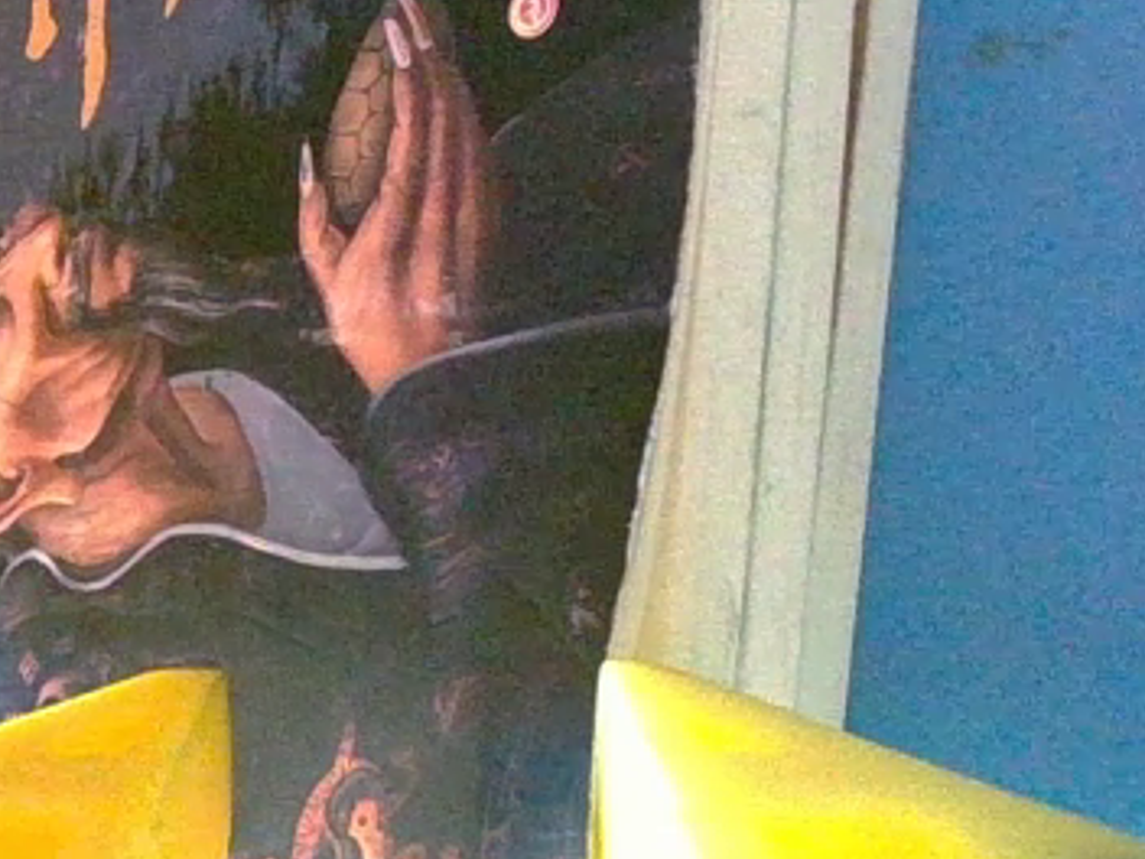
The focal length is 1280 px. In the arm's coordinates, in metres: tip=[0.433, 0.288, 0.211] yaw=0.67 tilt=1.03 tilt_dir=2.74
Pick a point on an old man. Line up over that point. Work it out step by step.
Old man: pixel (112, 421)
Going straight down, the gripper lands at: (450, 736)
Gap right in the picture ≈ -0.040 m
Gap up in the picture ≈ 0.030 m
Picture right, in the arm's axes = (cos(yaw), sin(yaw)) = (cos(0.67), sin(0.67)) = (0.784, 0.621)
Picture up, in the arm's axes = (-sin(yaw), cos(yaw)) = (-0.621, 0.784)
Move = gap right * picture right + gap up * picture up = -0.040 * (0.784, 0.621) + 0.030 * (-0.621, 0.784) = (-0.050, -0.001) m
Goal = tip + move = (0.433, 0.288) + (-0.050, -0.001) = (0.383, 0.287) m
Length of the move = sqrt((-0.050)^2 + (-0.001)^2) = 0.050 m
Already lined up (within 0.02 m)? 0.050 >= 0.02, so no
